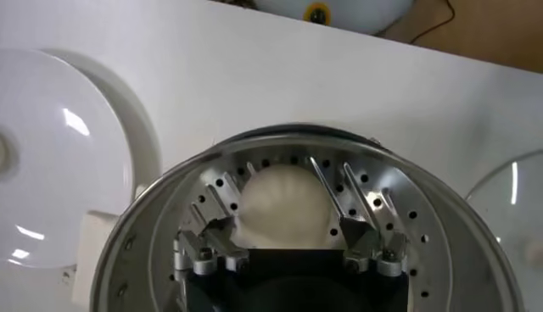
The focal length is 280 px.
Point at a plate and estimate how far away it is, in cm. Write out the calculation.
Position in the image: (66, 170)
Endpoints: (66, 63), (66, 264)
Apparent span = 264 − 63 = 201 px
Physical span ≈ 30.2 cm
Depth = focal length × physical span / apparent span = 280 × 30.2 / 201 = 42.1 cm
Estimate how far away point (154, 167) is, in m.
0.406
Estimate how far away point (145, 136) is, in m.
0.399
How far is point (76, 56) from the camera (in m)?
0.384
